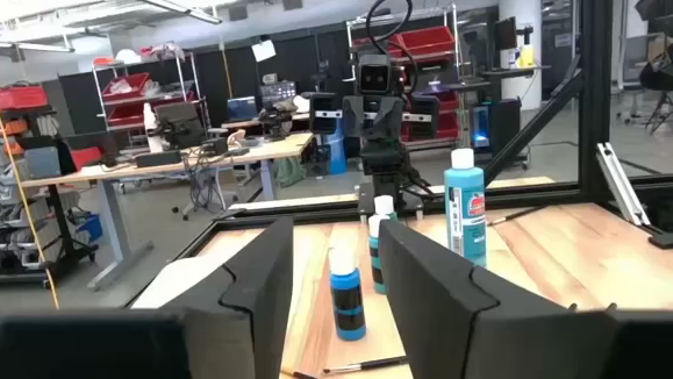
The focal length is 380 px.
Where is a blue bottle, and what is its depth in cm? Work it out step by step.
Position in the image: (462, 176)
Edge pixels: (445, 208), (483, 207)
Size in the image = sqrt((483 - 445)^2 + (208 - 207)^2) = 38 px
Actual size ≈ 4.4 cm
Distance = focal length * actual size / size in the image = 380 * 4.4 / 38 = 44.0 cm
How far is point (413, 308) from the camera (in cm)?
8.1
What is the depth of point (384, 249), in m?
0.099
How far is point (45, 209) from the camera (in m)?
2.666
